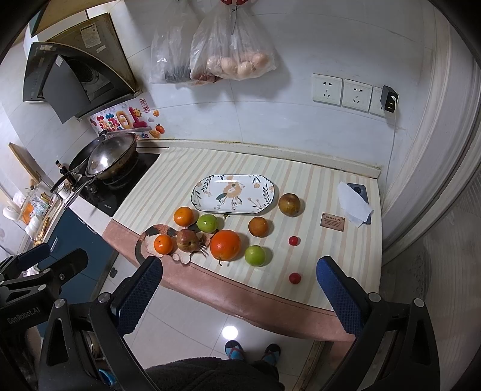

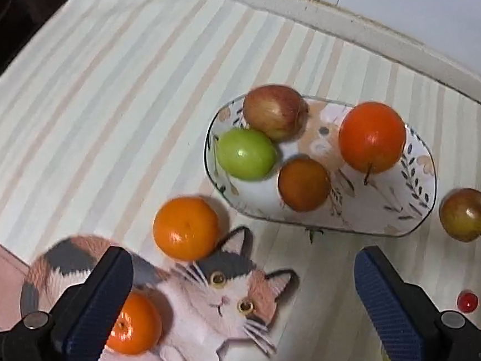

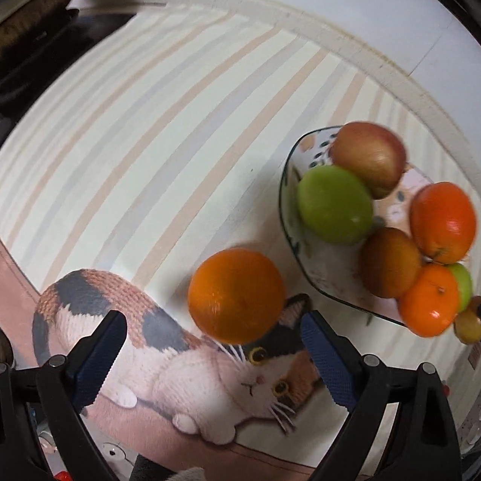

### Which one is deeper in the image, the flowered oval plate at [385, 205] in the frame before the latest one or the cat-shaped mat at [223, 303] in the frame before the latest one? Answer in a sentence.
Between the cat-shaped mat at [223, 303] in the frame before the latest one and the flowered oval plate at [385, 205] in the frame before the latest one, the more distant from the lens is the flowered oval plate.

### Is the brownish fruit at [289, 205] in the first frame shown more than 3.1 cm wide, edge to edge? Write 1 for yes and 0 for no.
1

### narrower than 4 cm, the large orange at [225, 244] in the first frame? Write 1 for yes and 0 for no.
0

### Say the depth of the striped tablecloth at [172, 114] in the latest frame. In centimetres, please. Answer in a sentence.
Measured from the camera, the striped tablecloth at [172, 114] in the latest frame is 20.0 cm away.

